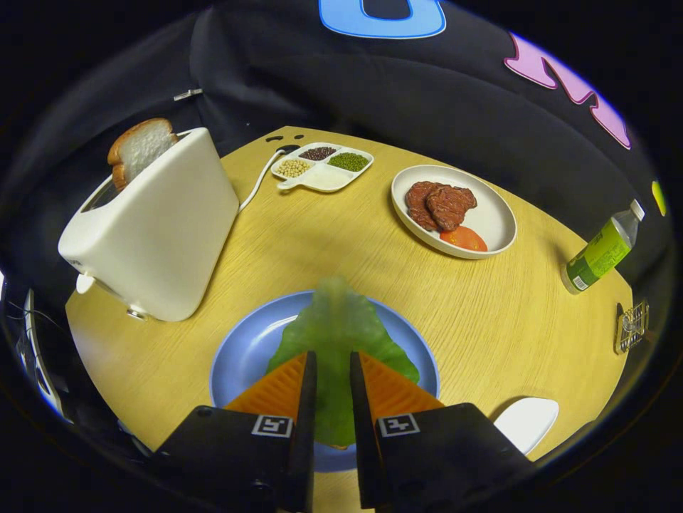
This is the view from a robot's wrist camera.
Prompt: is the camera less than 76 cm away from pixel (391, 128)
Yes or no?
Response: Yes

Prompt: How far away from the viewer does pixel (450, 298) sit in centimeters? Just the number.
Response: 24.4

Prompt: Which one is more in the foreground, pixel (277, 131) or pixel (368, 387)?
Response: pixel (368, 387)

